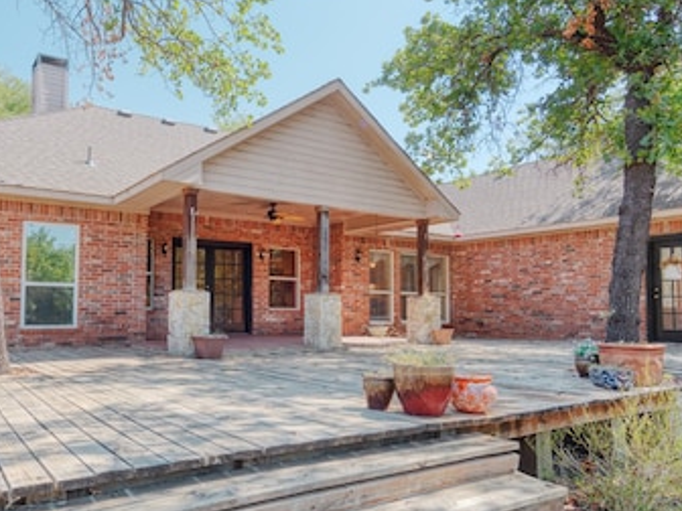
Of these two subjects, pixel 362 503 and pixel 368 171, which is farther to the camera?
pixel 368 171

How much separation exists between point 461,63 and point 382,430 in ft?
23.1

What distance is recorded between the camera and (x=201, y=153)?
25.2 feet

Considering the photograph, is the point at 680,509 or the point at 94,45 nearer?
the point at 680,509

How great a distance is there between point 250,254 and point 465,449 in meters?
8.88

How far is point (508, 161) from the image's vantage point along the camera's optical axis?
1076 cm

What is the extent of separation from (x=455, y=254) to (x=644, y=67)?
8.29 meters

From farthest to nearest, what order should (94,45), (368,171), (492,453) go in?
1. (368,171)
2. (94,45)
3. (492,453)

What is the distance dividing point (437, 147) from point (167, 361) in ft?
19.1

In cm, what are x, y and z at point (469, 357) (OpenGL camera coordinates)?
(186, -155, -919)

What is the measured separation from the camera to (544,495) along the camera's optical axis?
3.67m

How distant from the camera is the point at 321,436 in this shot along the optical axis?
348 cm

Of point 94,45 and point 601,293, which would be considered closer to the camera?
point 94,45

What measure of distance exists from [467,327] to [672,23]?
9.01 metres

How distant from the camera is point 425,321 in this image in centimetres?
1096

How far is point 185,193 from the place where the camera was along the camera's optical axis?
7.92 m

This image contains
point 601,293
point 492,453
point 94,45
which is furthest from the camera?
point 601,293

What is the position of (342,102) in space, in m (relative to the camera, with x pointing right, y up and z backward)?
(-0.04, 2.45, -9.28)

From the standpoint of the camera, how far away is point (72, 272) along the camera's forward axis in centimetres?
919

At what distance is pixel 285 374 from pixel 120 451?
3.66 metres

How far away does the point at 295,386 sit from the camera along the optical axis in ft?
18.5

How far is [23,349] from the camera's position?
27.4ft

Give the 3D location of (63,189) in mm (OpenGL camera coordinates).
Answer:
(-4535, 1078, -8784)
